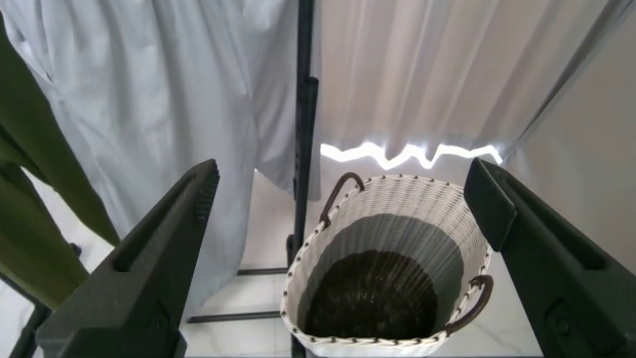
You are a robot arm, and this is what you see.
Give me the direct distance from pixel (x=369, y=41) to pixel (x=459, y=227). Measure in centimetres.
70.5 cm or so.
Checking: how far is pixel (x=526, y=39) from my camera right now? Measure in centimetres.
Maybe 116.6 cm.
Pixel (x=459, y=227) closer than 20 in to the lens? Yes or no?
no
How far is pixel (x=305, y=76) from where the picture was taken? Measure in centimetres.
I'd estimate 56.3 cm.
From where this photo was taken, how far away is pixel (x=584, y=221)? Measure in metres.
1.088 m.
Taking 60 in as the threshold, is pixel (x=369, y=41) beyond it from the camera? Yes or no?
no
